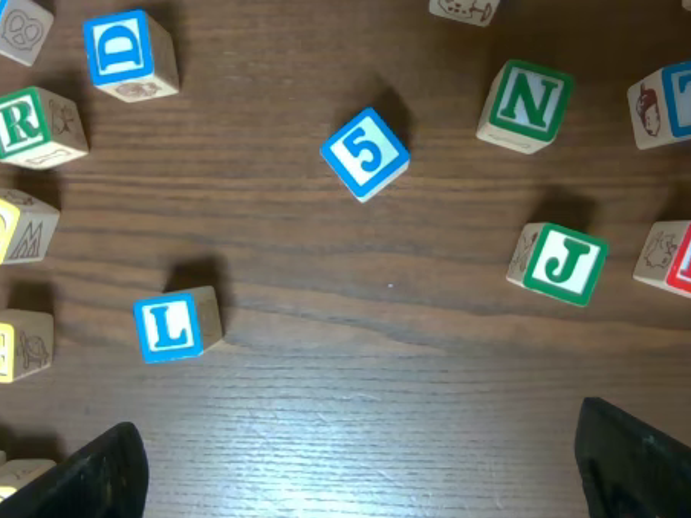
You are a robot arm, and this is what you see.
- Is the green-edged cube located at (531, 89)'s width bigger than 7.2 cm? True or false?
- false
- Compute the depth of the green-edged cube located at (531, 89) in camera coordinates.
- 21.0 cm
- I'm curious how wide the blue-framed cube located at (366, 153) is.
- 3.0 cm
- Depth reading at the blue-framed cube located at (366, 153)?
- 21.9 cm
